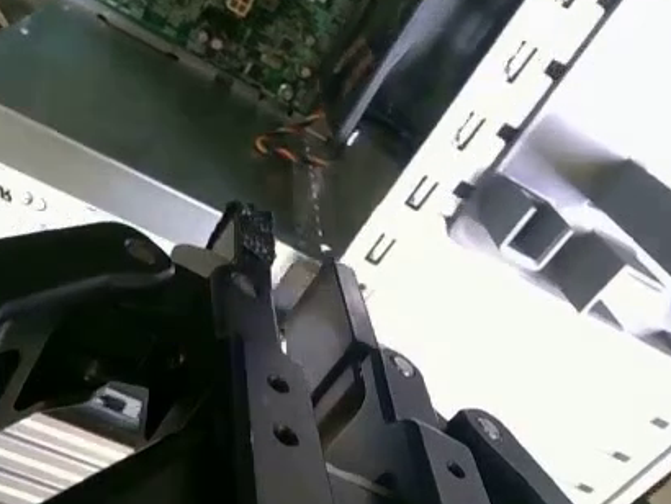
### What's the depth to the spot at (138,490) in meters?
0.068

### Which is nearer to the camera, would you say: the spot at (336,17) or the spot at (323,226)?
spot at (323,226)

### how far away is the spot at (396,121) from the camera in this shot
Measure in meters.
0.211

